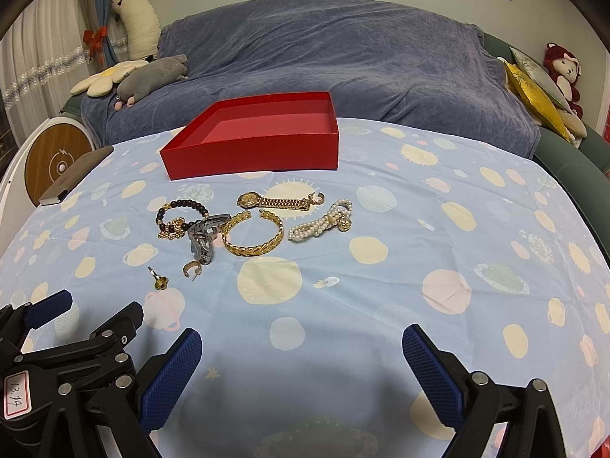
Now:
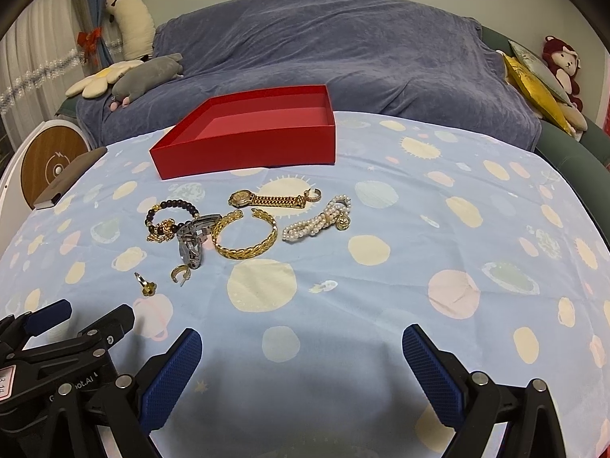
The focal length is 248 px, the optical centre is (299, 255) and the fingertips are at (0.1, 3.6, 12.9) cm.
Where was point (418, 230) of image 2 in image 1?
[415, 233]
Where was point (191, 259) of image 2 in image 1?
[202, 255]
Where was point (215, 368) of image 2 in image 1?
[224, 357]
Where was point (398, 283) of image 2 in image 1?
[395, 281]
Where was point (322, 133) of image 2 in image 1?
[326, 139]
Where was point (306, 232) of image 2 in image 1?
[310, 233]
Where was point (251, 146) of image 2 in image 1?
[258, 150]
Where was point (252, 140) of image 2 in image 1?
[259, 145]
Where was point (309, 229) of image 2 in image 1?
[313, 230]
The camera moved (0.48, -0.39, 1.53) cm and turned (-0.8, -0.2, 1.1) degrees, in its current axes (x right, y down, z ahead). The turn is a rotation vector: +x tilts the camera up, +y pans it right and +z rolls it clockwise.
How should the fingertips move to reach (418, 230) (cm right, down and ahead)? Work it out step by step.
In image 1: (415, 233)
Lens distortion: small
Corrected for the turn = (415, 233) rotated by (0.8, 0.2, -1.1) degrees = (416, 227)
Parallax in y = 227 − 230 = -3 px, too small to triangulate
Estimated depth ≈ 20.7 cm
Right of the camera ≈ 10.9 cm
Down from the camera ≈ -2.3 cm
Offset = (right, down, depth) − fingertips = (10.9, -2.3, 20.7) − (0.1, 3.6, 12.9) = (10.8, -5.9, 7.8) cm
Would the fingertips close on that exact spot? no
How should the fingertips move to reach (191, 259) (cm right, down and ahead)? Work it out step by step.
In image 1: (202, 255)
Lens distortion: too large to triangulate
Estimated depth ≈ 19.2 cm
Right of the camera ≈ -9.0 cm
Down from the camera ≈ 0.3 cm
Offset = (right, down, depth) − fingertips = (-9.0, 0.3, 19.2) − (0.1, 3.6, 12.9) = (-9.1, -3.3, 6.3) cm
Would the fingertips close on that exact spot? no
